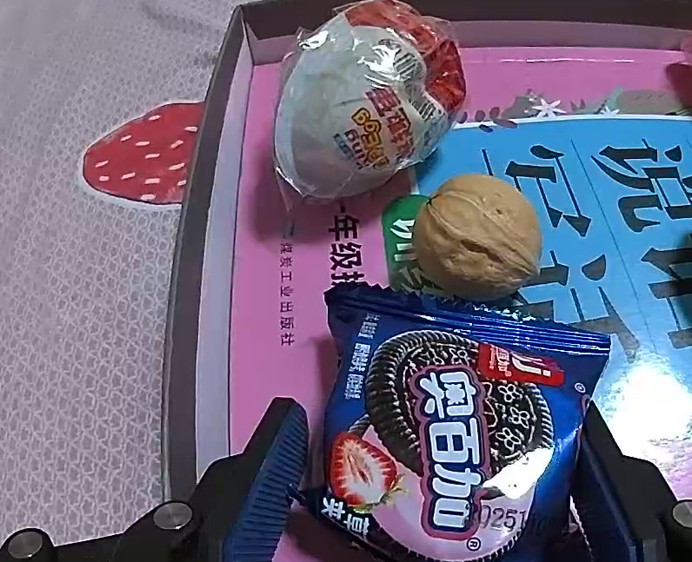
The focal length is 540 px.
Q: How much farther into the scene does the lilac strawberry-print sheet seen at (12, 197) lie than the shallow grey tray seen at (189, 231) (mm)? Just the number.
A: 50
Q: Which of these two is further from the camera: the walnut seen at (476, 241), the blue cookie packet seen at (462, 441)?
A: walnut
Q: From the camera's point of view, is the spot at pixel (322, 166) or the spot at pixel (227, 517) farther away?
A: spot at pixel (322, 166)
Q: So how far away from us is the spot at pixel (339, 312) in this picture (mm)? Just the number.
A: 122
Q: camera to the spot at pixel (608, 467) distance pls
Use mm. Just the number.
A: 84
